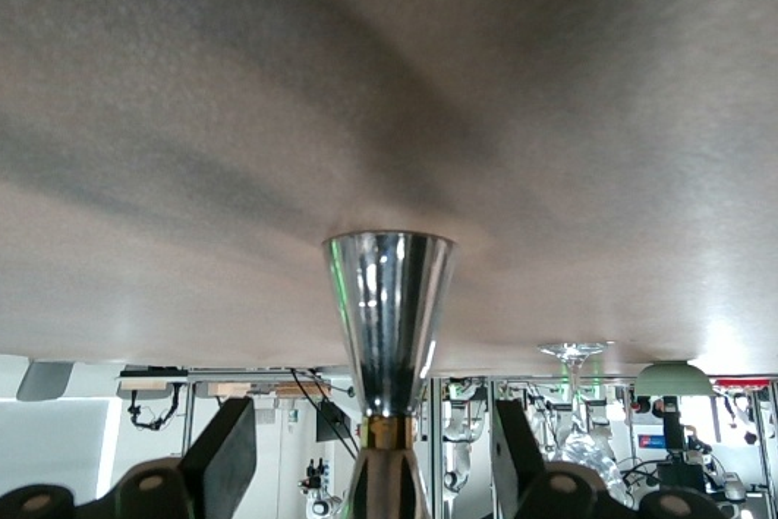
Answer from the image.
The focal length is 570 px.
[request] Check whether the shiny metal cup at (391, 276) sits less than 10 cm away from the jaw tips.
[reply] yes
